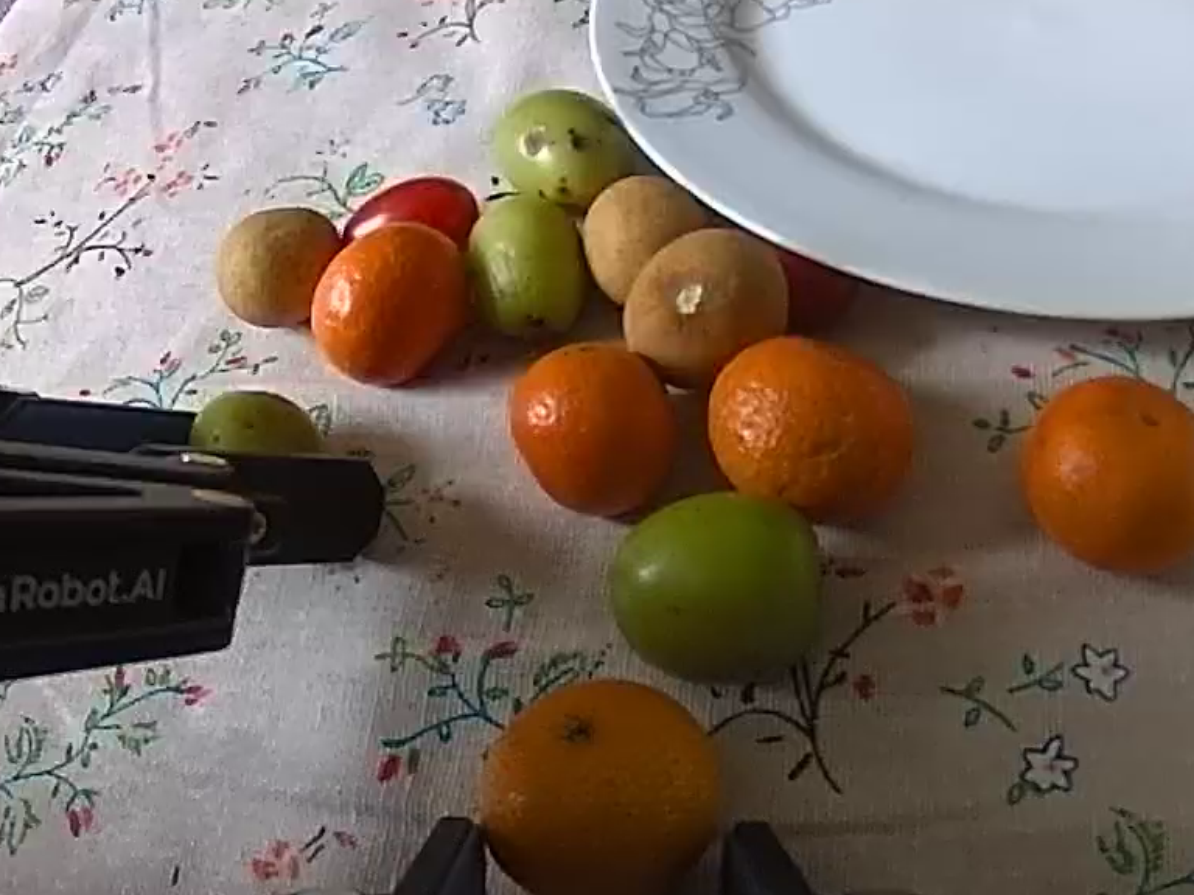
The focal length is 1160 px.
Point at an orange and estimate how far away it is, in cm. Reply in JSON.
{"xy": [1120, 466], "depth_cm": 16.5}
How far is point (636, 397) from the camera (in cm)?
19.1
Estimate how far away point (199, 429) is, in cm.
21.1
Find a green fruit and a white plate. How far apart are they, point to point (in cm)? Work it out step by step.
Green fruit: pixel (712, 586), depth: about 16.9 cm
White plate: pixel (972, 53), depth: about 23.8 cm
Gap across the image: about 14.0 cm
Depth gap = 23.8 - 16.9 = 6.9 cm
Total distance = sqrt(gap across the image^2 + depth gap^2) = sqrt(14.0^2 + 6.9^2) = 15.6 cm
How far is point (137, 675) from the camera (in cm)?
21.7
